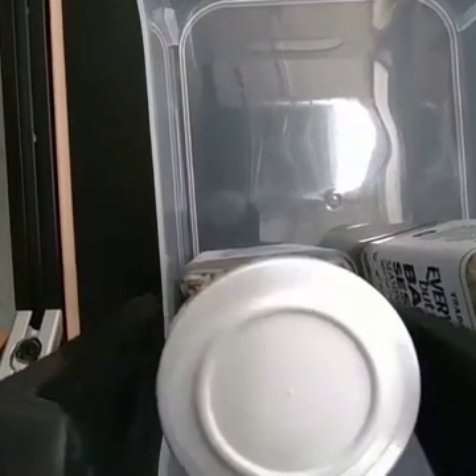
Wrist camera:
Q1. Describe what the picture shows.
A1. A round, silvery-white lid or can end is held in front of a clear plastic bin that has a seasoning container with printed lettering in it, with dark gripper parts at the lower edges.

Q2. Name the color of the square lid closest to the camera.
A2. It's round, not square, and silvery white.

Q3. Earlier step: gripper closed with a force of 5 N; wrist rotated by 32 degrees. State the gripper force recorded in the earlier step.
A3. 5 N

Q4. How far should you strafe to line up with the round lid at [200, 329]?
A4. 1.5cm left to line up with the round lid at [200, 329].

Q5. Fingertips to the white-lidded jar at [287, 377], what's the distance?
A5. Approximately 3.8cm.

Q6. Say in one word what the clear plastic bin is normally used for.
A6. Storage

